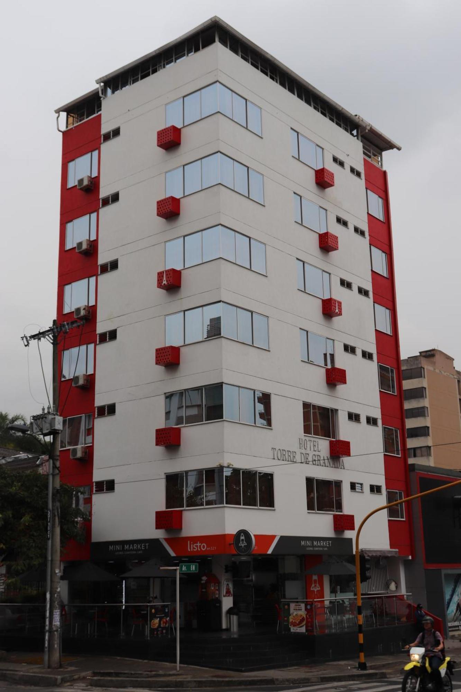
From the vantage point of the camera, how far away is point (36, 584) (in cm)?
3838

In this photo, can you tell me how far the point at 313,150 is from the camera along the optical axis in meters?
41.0

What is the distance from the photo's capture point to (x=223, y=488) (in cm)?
3064

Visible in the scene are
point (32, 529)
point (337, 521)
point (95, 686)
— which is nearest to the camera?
point (95, 686)

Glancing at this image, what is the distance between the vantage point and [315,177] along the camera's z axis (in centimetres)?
4038

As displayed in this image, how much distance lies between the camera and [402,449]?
43031 millimetres

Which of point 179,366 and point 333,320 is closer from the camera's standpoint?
point 179,366

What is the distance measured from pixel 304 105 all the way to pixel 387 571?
25.4 meters

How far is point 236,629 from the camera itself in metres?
30.1

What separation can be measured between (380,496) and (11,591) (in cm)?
1913

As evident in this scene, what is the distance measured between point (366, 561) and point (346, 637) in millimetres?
9116

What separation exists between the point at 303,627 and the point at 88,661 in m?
8.19

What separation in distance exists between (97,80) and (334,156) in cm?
1353

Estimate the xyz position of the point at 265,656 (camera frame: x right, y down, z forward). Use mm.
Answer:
(1272, 11189, 27453)

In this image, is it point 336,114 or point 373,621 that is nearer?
point 373,621

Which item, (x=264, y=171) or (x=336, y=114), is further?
(x=336, y=114)

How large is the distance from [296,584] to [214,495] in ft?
26.1

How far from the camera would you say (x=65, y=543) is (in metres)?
31.9

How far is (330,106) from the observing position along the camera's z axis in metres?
43.2

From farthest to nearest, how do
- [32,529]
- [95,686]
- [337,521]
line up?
[337,521] → [32,529] → [95,686]

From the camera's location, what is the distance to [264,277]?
35.2 m

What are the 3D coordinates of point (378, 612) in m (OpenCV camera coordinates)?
(6.29, 11.33, 32.34)

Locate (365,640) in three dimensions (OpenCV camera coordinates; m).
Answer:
(5.51, 12.01, 31.03)
